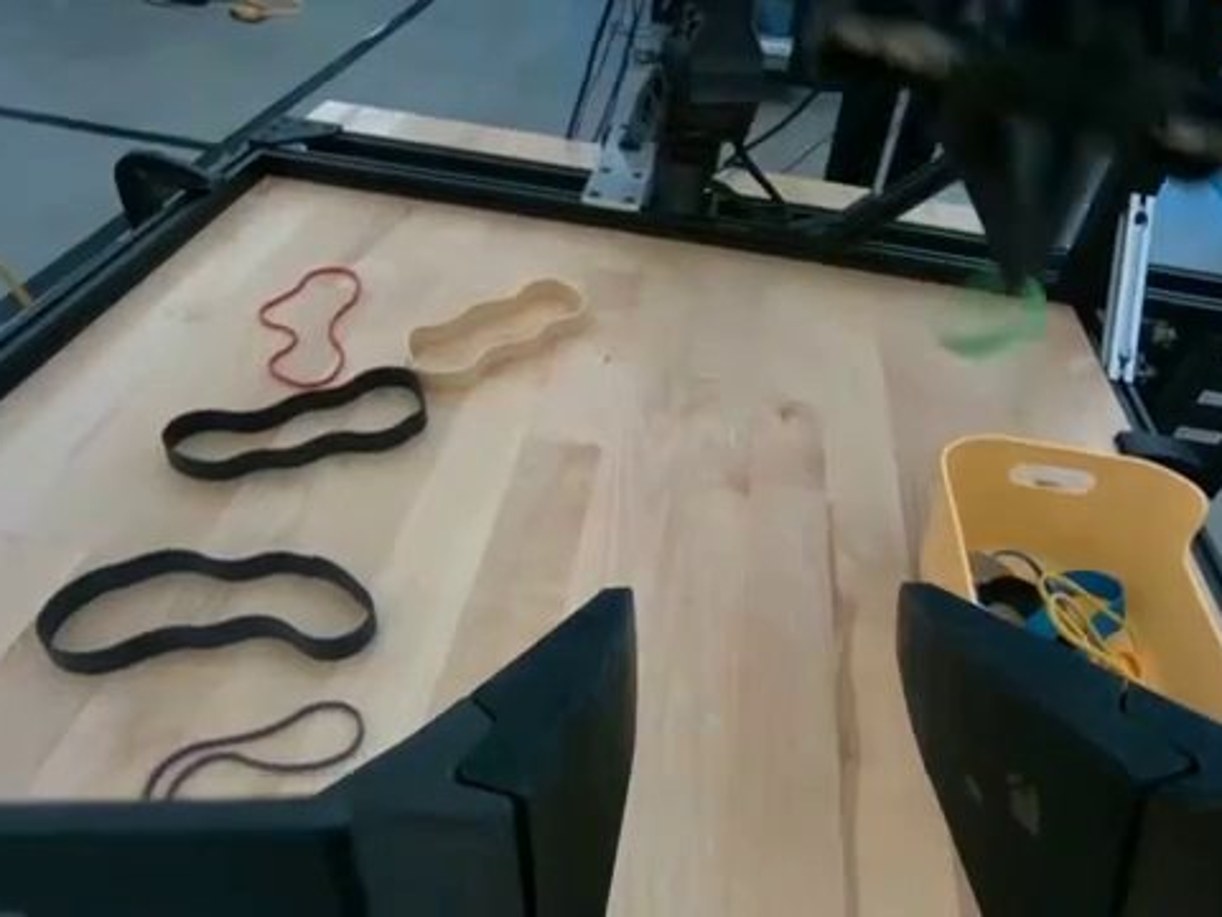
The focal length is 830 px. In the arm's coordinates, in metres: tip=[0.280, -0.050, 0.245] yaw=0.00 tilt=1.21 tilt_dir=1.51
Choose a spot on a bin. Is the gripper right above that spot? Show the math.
Bin: at (1095, 510)
Where the gripper would land: below the image
Offset right in the image ≈ 0.248 m
Offset up in the image ≈ 0.257 m
Image right, in the arm's axes = (cos(yaw), sin(yaw)) = (cos(0.00), sin(0.00)) = (1.000, 0.000)
Image up, in the arm's axes = (-sin(yaw), cos(yaw)) = (0.000, 1.000)
Move = offset right · image right + offset up · image up = 0.248 · (1.000, 0.000) + 0.257 · (0.000, 1.000) = (0.248, 0.257) m
New position = tip + move = (0.280, -0.050) + (0.248, 0.257) = (0.528, 0.207) m
Length of the move = √(0.248² + 0.257²) = 0.357 m
Lined up (within 0.02 m)? 0.357 ≥ 0.02, so no
